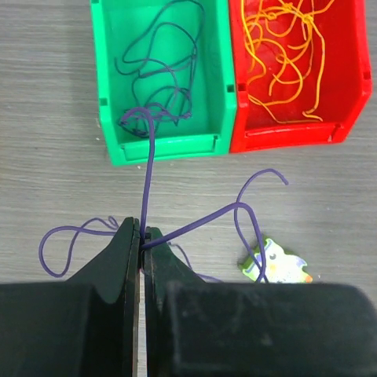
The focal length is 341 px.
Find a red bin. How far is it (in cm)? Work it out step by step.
Location: (358, 71)
Edges: (236, 76), (371, 74)
Span in pixels = √((371 − 236)² + (76 − 74)²) = 135 px
Actual span ≈ 12.2 cm
Depth = focal length × actual span ÷ span in pixels = 341 × 12.2 ÷ 135 = 30.8 cm
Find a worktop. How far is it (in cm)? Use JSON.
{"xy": [12, 204], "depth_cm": 38.3}
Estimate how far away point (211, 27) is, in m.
0.32
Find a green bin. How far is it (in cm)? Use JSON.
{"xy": [103, 78], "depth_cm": 29.8}
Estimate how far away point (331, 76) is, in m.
0.34
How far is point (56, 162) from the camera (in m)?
0.38
